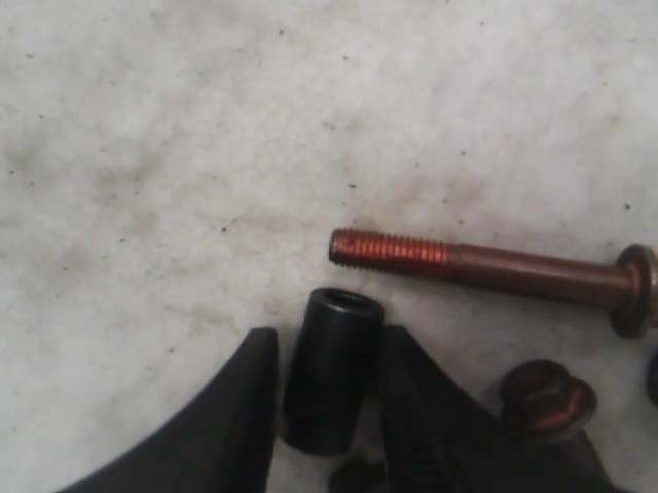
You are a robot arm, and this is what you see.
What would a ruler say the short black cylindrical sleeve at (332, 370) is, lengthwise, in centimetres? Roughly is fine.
Approx. 4 centimetres.
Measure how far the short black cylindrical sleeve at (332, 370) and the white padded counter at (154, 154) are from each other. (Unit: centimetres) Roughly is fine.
Approx. 7 centimetres.
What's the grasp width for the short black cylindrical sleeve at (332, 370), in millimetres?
Approx. 18 millimetres.
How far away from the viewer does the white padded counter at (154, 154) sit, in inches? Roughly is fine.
Approx. 5 inches.
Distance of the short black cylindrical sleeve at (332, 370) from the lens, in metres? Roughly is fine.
Approx. 0.11 metres.
